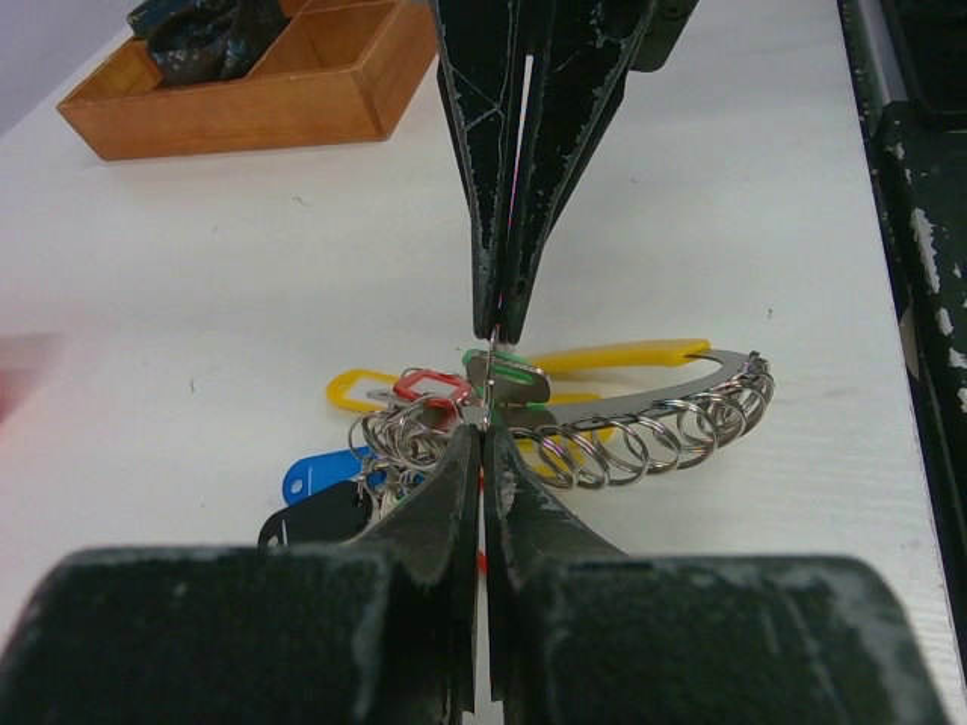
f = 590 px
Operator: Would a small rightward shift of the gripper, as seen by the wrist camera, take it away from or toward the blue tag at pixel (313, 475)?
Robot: Away from.
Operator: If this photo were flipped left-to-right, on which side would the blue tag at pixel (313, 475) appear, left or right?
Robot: Right.
